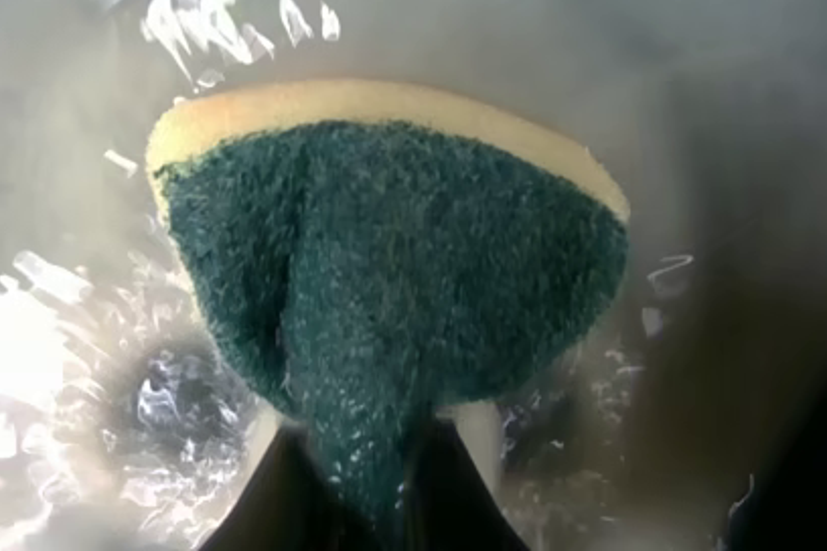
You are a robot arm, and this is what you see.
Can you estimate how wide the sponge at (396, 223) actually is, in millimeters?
59 mm.
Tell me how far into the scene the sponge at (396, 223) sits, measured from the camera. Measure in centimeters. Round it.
9 cm.
